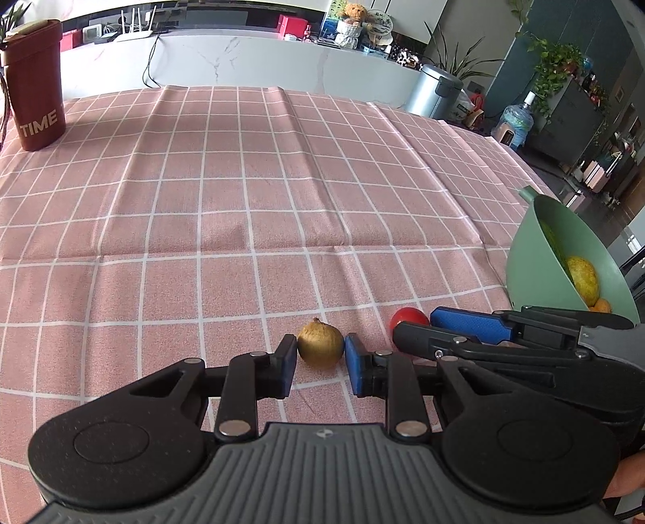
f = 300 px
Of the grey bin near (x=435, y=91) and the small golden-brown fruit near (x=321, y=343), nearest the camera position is the small golden-brown fruit.
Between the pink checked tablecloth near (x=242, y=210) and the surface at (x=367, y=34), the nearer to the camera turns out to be the pink checked tablecloth near (x=242, y=210).
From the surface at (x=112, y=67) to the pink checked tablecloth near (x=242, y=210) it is 157.1 centimetres.
